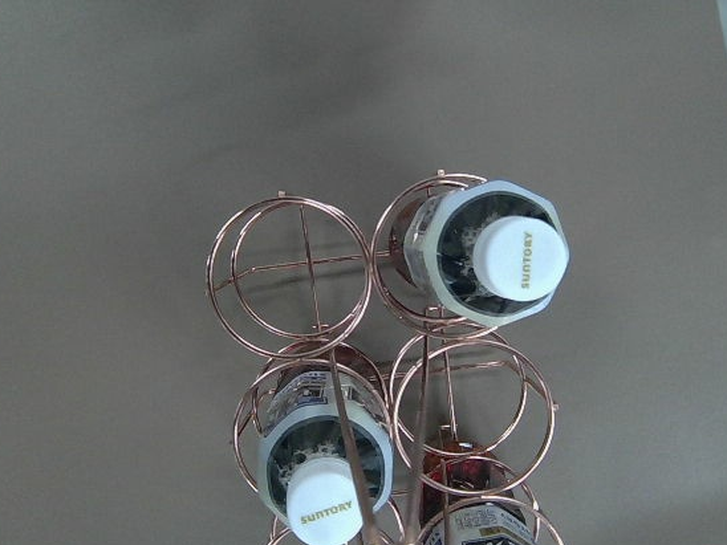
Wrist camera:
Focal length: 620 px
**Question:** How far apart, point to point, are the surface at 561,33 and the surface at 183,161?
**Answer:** 27.4cm

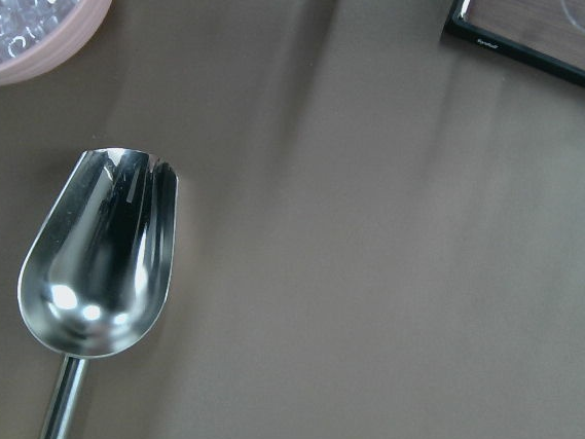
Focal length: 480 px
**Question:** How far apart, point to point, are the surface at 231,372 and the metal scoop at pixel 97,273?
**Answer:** 12.2cm

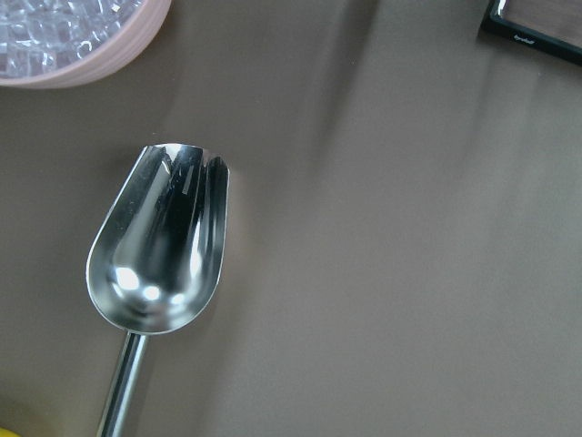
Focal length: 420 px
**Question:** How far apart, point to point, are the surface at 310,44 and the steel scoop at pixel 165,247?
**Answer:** 19.7cm

